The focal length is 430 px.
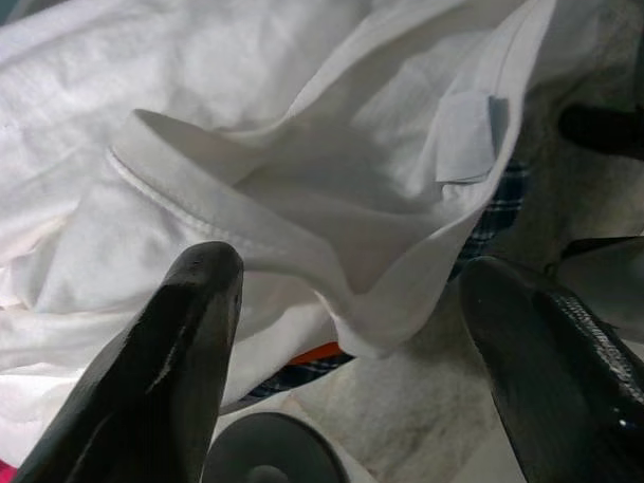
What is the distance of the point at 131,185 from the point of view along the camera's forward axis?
0.113m

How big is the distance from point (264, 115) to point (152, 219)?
63mm

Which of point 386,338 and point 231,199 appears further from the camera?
point 386,338

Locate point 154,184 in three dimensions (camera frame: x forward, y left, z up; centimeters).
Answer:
(11.1, 4.3, 1.5)

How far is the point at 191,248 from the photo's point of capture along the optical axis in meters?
0.095

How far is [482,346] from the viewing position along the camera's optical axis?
9.5cm

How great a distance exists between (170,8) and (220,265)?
0.124 metres

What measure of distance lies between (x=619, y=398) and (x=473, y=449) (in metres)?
0.727

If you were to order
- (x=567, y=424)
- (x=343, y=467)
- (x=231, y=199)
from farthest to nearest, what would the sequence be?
1. (x=343, y=467)
2. (x=231, y=199)
3. (x=567, y=424)

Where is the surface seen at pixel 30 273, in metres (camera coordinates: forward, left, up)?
(0.141, 0.096, -0.010)

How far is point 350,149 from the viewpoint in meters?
0.165

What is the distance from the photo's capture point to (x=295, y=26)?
0.520 ft

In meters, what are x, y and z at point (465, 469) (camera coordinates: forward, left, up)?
(0.683, -0.231, -0.366)

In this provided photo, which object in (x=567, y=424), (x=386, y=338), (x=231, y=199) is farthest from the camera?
(x=386, y=338)

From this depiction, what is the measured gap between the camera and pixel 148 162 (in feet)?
0.371

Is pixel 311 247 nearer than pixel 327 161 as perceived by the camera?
Yes

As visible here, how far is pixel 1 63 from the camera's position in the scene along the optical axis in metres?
0.173

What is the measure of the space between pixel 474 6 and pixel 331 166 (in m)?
0.081

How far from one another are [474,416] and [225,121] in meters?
0.684

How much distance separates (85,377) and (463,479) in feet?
2.507

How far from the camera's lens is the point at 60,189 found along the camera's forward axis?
16.0cm

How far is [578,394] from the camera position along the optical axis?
6.2 cm

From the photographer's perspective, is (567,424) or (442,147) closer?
(567,424)
